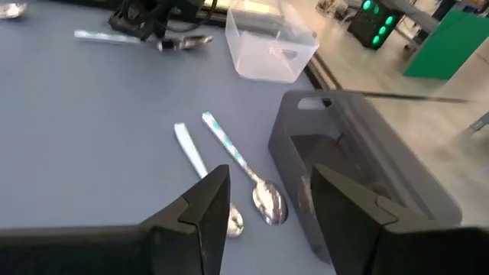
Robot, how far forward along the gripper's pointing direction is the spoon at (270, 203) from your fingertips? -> 15cm
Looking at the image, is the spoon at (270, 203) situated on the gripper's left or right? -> Right
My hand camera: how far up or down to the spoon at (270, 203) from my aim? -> 12cm down
